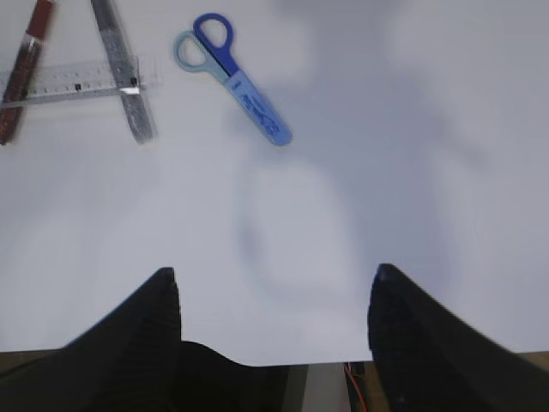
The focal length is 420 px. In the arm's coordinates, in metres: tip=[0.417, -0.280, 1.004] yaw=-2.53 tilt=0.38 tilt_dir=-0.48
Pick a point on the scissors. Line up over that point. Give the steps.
Scissors: pixel (220, 63)
Where the gripper would land: (315, 196)
Offset right in the image ≈ -0.078 m
Offset up in the image ≈ 0.106 m
Image right, in the arm's axes = (cos(yaw), sin(yaw)) = (cos(-2.53), sin(-2.53)) = (-0.819, -0.574)
Image up, in the arm's axes = (-sin(yaw), cos(yaw)) = (0.574, -0.819)
Move = offset right * image right + offset up * image up = -0.078 * (-0.819, -0.574) + 0.106 * (0.574, -0.819) = (0.125, -0.042) m
New position = tip + move = (0.417, -0.280) + (0.125, -0.042) = (0.542, -0.322) m
Length of the move = sqrt(0.125^2 + (-0.042)^2) = 0.132 m
Lined up before moving (within 0.02 m)? 0.132 >= 0.02, so no
